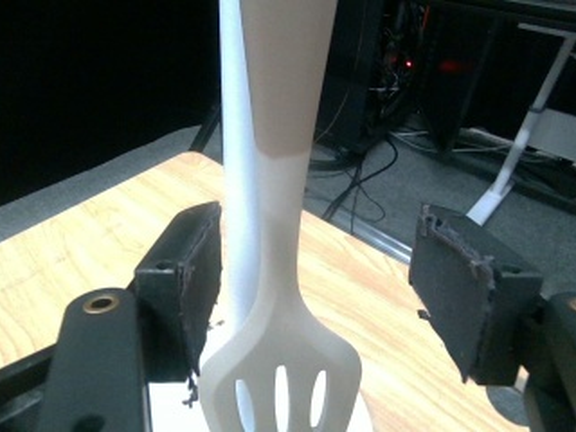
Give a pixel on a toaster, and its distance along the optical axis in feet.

I can't spot any toaster.

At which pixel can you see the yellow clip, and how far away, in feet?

I can't see the yellow clip here.

Find the depth of the worktop at (33, 270).

1.5 feet

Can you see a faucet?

No

